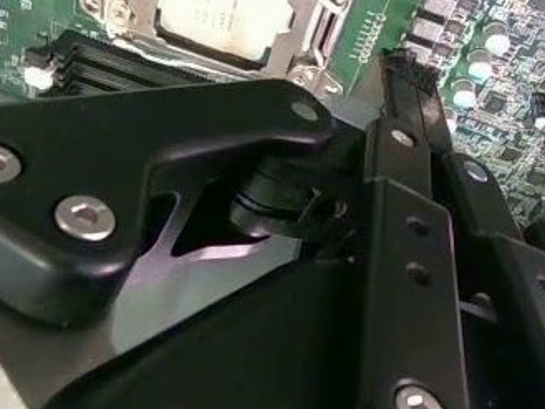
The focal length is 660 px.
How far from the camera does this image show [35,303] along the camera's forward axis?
0.247ft

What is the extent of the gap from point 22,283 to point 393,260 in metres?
0.043

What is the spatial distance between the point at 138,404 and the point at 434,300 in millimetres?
36

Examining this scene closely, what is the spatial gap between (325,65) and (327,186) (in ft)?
0.416

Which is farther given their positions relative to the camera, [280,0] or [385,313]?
[280,0]

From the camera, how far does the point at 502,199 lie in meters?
0.122

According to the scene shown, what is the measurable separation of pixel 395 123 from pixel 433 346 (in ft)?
0.201

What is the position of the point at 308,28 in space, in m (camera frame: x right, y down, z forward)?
(0.013, -0.061, 0.223)

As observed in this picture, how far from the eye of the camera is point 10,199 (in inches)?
2.95

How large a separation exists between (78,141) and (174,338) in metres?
0.029

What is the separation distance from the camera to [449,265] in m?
0.089

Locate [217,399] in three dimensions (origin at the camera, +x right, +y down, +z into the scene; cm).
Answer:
(-0.5, 1.9, 6.9)

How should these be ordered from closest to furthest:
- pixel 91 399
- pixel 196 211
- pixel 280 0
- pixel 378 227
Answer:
pixel 91 399 → pixel 378 227 → pixel 196 211 → pixel 280 0

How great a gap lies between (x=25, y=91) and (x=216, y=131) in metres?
0.215

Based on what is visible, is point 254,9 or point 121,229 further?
point 254,9

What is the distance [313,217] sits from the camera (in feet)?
0.378

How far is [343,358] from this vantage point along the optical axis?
0.074 m

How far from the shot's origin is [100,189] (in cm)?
8.1

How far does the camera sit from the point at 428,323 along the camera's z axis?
0.077 m

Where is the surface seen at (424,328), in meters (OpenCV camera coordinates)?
(0.018, 0.014, 0.076)

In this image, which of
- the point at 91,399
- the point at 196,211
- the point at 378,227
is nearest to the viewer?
the point at 91,399

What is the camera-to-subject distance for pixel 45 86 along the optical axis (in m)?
0.257

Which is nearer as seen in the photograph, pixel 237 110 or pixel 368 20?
pixel 237 110
